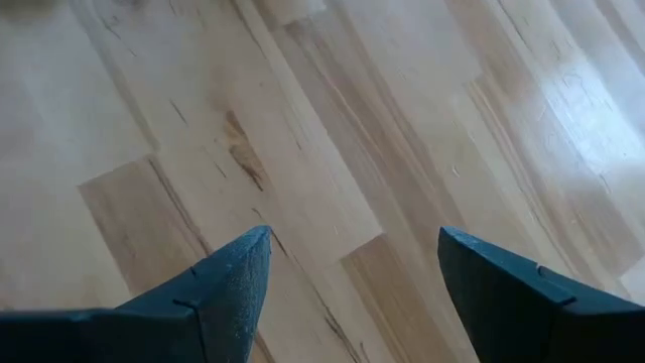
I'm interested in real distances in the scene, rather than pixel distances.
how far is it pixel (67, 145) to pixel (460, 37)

256 mm

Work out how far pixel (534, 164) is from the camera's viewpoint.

227 mm

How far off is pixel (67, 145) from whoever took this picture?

167 mm

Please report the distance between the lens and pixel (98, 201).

165 mm

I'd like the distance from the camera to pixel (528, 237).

215 mm

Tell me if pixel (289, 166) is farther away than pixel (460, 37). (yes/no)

no

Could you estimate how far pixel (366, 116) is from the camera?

207 mm

